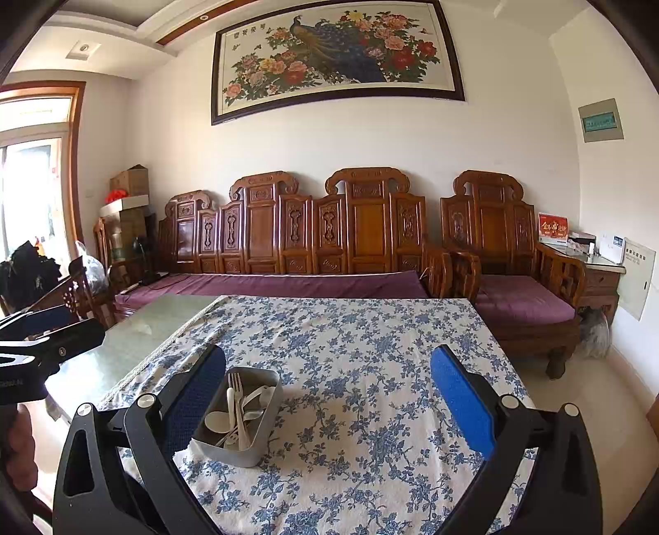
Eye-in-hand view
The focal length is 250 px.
**From the camera, how far is point column 481, row 407? I need it in centimetres.**
About 6 cm.

**I need to know: is point column 260, row 178 nearer the camera than point column 481, row 195 is? Answer yes or no.**
No.

**Tell me if point column 416, row 155 is farther away than point column 467, row 402. Answer yes or no.**
Yes.

**Less than 300 cm from the camera: is that where point column 461, row 99 is? Answer yes or no.**
Yes.

**what is distance of point column 354, row 228 to the camera
I need it in centimetres.**
About 152 cm.

